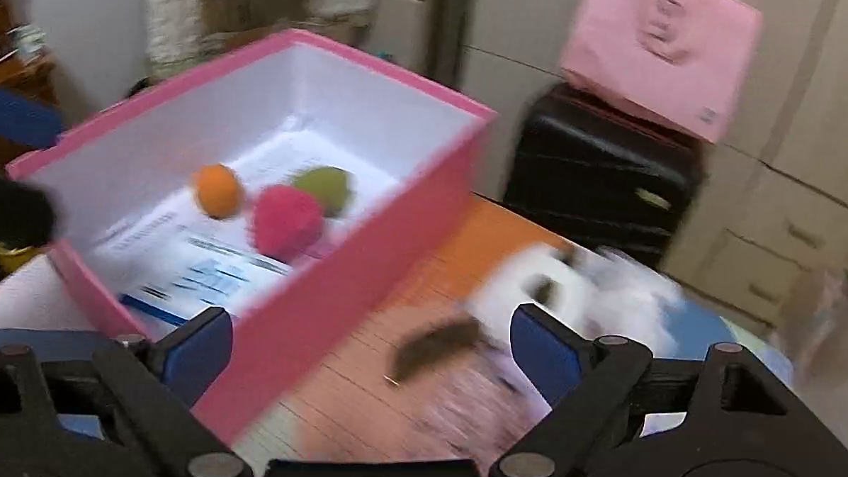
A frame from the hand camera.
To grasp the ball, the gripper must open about 4.1 centimetres.
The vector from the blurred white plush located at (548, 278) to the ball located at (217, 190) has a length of 26.3 centimetres.
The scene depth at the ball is 41.8 centimetres.
